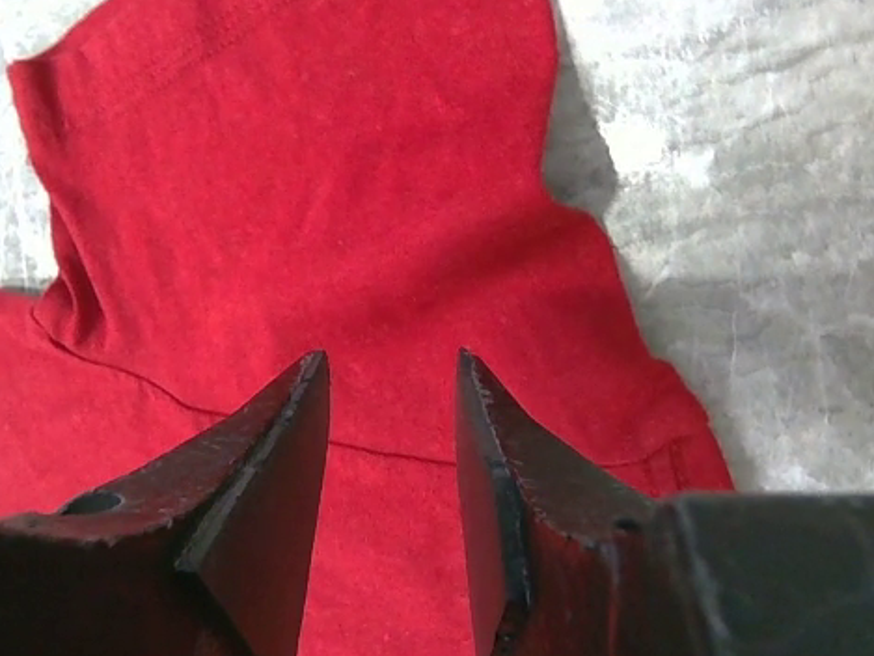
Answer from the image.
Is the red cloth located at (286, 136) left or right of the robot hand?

Left.

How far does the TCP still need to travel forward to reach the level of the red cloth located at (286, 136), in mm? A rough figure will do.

76 mm.

